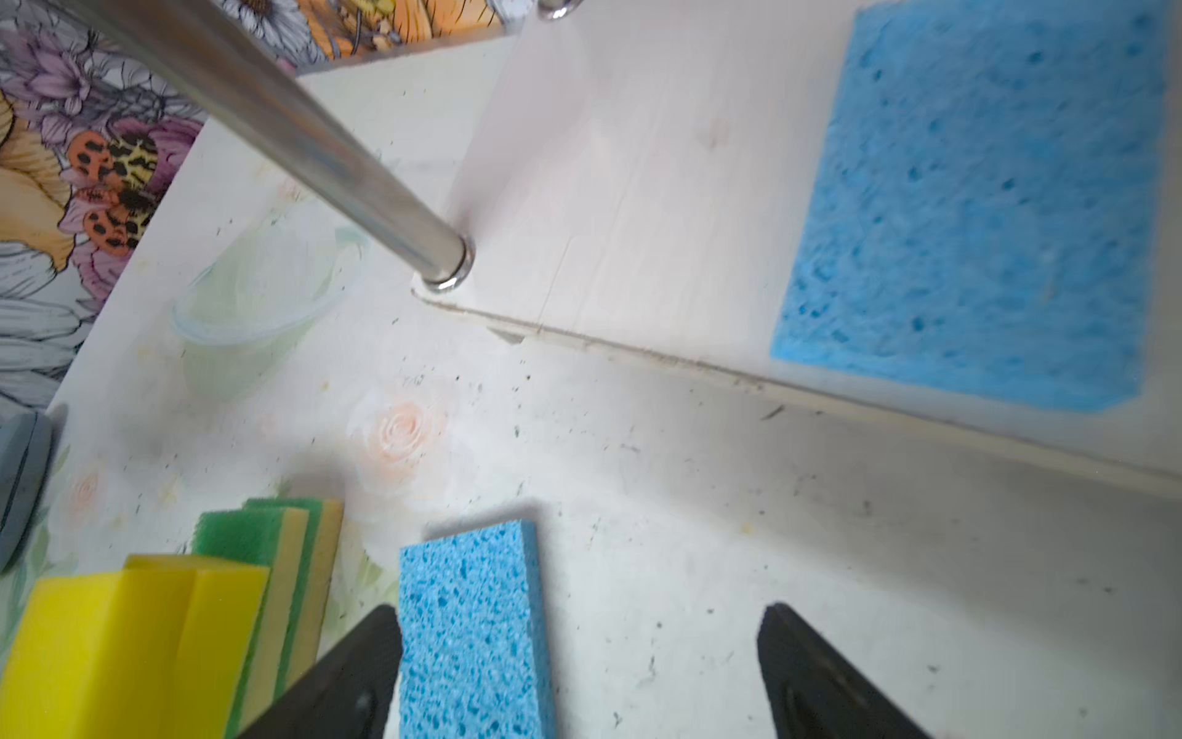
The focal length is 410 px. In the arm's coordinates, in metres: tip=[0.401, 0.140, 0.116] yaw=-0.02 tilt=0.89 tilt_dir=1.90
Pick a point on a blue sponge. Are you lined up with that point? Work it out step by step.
Blue sponge: pixel (470, 586)
Going straight down, the gripper lands at: (665, 590)
Error right in the image ≈ -0.094 m
Error up in the image ≈ 0.000 m
Image right, in the arm's axes = (cos(yaw), sin(yaw)) = (cos(-0.02), sin(-0.02)) = (1.000, -0.020)
Image up, in the arm's axes = (-sin(yaw), cos(yaw)) = (0.020, 1.000)
Move = error right × image right + error up × image up = -0.094 × (1.000, -0.020) + 0.000 × (0.020, 1.000) = (-0.094, 0.002) m
Target = tip + move = (0.401, 0.140) + (-0.094, 0.002) = (0.307, 0.142) m
Distance to move = √((-0.094)² + 0.002²) = 0.094 m
Lined up (within 0.02 m)? 0.094 ≥ 0.02, so no
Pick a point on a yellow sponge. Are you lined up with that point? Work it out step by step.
Yellow sponge: pixel (228, 583)
Going straight down, the gripper lands at: (665, 590)
Error right in the image ≈ -0.201 m
Error up in the image ≈ 0.002 m
Image right, in the arm's axes = (cos(yaw), sin(yaw)) = (cos(-0.02), sin(-0.02)) = (1.000, -0.020)
Image up, in the arm's axes = (-sin(yaw), cos(yaw)) = (0.020, 1.000)
Move = error right × image right + error up × image up = -0.201 × (1.000, -0.020) + 0.002 × (0.020, 1.000) = (-0.201, 0.006) m
Target = tip + move = (0.401, 0.140) + (-0.201, 0.006) = (0.200, 0.146) m
Distance to move = √((-0.201)² + 0.006²) = 0.201 m
Lined up (within 0.02 m)? 0.201 ≥ 0.02, so no
